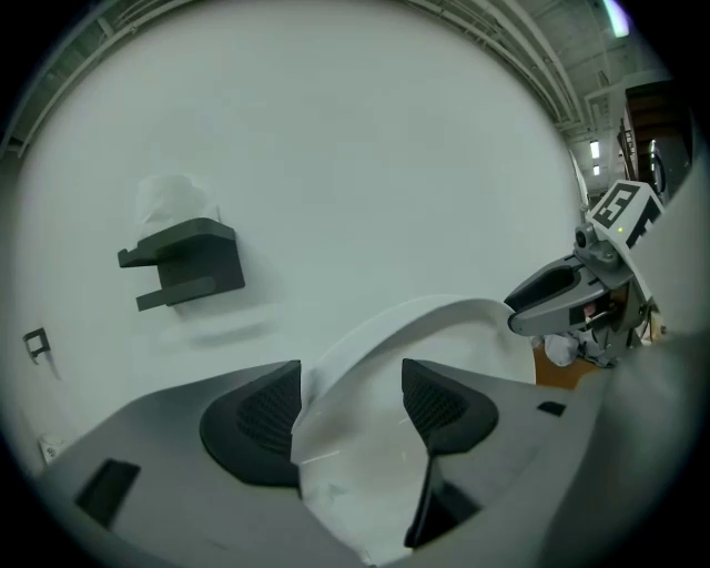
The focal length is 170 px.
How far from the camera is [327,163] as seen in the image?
0.253 m

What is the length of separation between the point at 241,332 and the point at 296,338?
98mm

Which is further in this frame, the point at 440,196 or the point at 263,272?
the point at 440,196

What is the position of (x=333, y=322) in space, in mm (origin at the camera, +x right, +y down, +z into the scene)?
(-36, 72, 292)

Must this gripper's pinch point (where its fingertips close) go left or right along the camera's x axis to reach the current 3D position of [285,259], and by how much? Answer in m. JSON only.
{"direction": "left", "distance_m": 0.118}

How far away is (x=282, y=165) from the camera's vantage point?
0.234 meters

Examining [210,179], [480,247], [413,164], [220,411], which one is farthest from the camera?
[480,247]

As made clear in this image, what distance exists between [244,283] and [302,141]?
264 mm

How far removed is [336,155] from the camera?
0.254 meters

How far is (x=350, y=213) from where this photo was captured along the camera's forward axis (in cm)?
27.5

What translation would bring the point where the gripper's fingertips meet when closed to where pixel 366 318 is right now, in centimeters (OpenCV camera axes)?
(1.6, 1.7, 19.9)

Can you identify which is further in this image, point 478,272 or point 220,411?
point 478,272

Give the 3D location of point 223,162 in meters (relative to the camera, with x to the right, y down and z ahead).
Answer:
(-0.221, -0.203, 0.204)

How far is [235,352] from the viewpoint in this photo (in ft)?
0.821

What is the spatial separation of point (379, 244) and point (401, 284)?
0.088m

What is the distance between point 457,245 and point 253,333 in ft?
1.500

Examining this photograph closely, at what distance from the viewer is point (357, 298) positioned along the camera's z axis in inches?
11.75

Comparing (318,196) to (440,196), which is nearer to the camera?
(318,196)

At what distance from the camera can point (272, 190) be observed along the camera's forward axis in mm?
236

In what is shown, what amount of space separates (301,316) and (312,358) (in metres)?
0.086

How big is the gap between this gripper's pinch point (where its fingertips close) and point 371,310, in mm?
200

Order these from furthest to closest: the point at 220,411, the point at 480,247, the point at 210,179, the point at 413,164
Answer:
the point at 480,247 → the point at 413,164 → the point at 210,179 → the point at 220,411

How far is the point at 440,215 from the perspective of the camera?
12.77 inches

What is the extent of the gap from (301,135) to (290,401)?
362 millimetres

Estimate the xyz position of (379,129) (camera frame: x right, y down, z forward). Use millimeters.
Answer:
(53, -308, 266)

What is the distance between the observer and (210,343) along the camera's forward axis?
23.5cm

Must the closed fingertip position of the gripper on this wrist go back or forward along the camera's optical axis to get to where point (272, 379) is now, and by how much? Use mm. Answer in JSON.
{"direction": "back", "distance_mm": 50}
